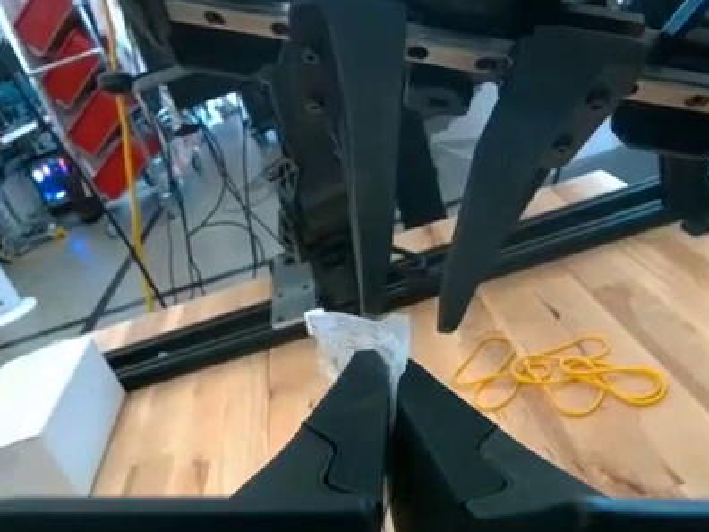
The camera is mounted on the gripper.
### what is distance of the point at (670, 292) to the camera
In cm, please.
roughly 50.0 cm

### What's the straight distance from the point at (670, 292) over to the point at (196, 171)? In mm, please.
roughly 3886 mm

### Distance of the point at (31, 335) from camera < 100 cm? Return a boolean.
false

